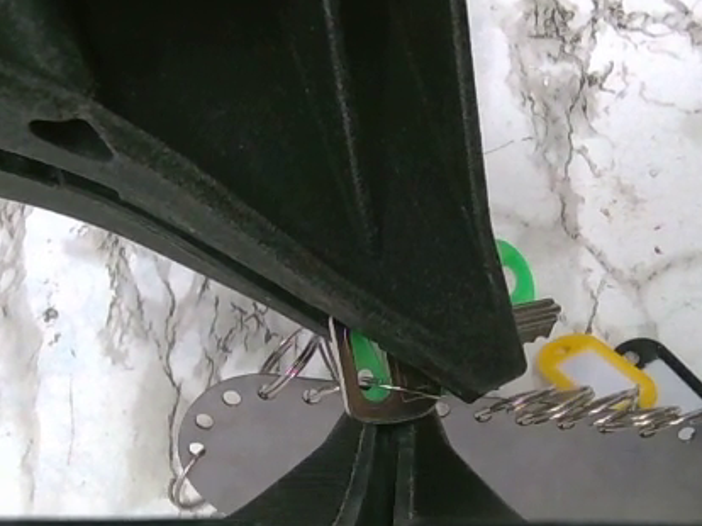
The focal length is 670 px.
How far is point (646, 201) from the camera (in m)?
0.24
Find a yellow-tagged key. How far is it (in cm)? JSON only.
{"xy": [573, 362], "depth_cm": 22.5}
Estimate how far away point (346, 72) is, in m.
0.10
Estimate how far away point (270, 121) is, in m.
0.10
